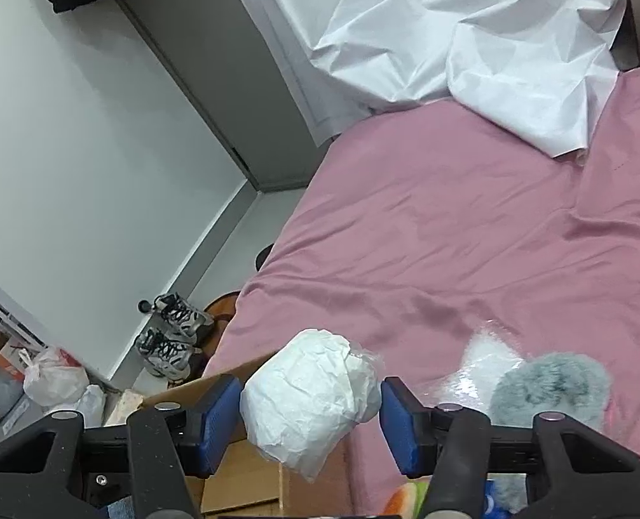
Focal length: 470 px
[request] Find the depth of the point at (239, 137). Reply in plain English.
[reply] From the viewpoint of this photo, the point at (239, 137) is 64.1 in away.
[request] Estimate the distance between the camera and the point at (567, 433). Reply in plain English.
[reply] Measured from the camera, the point at (567, 433) is 3.1 in away.
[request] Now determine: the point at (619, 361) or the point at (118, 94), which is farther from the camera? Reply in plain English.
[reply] Comparing the point at (619, 361) with the point at (118, 94), the object at greater depth is the point at (118, 94).
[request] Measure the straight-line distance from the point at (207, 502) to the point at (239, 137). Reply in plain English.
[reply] The point at (239, 137) lies at a distance from the point at (207, 502) of about 56.2 in.
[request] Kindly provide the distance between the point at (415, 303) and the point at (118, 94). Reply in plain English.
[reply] Taking depth into account, the point at (415, 303) and the point at (118, 94) are 51.3 in apart.
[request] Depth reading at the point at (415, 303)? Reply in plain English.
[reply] From the lens, the point at (415, 303) is about 15.7 in away.
